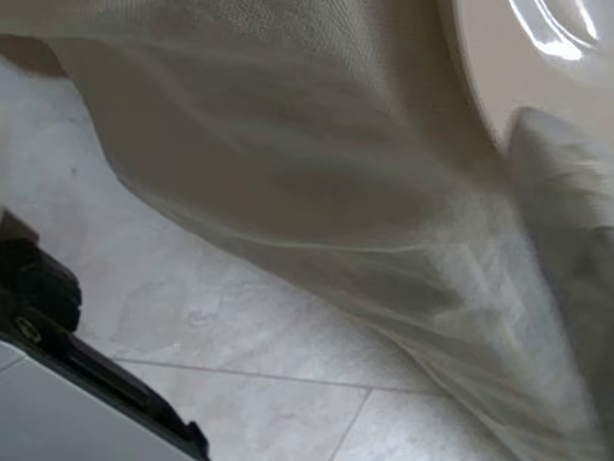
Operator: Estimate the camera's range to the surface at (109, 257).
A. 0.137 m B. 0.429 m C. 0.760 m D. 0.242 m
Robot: C
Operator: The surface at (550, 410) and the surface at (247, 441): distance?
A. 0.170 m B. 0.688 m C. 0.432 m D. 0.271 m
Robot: B
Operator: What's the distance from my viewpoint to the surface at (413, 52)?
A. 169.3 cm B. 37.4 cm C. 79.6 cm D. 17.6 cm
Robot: D
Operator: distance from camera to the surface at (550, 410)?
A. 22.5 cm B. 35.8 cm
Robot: B
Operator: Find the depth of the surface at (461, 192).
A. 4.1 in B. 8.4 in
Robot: B
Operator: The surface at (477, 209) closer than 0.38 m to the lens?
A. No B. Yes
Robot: B
